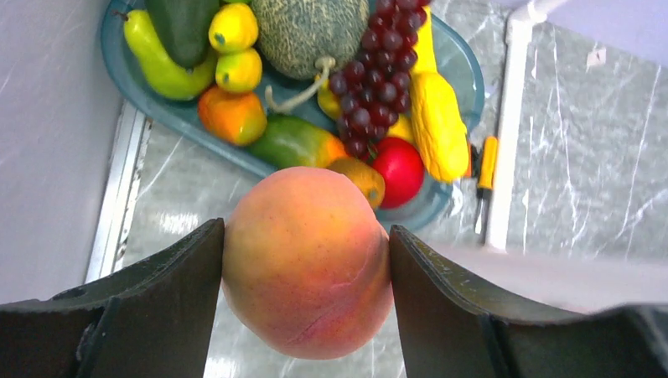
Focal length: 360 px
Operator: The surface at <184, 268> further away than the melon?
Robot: No.
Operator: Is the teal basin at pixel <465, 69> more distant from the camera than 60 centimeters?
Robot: No.
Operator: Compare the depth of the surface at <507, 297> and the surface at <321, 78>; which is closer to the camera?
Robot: The surface at <507, 297>.
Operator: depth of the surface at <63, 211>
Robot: Roughly 28.8 centimeters.
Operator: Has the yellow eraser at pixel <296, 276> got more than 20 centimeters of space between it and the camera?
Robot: No yellow eraser in this image.
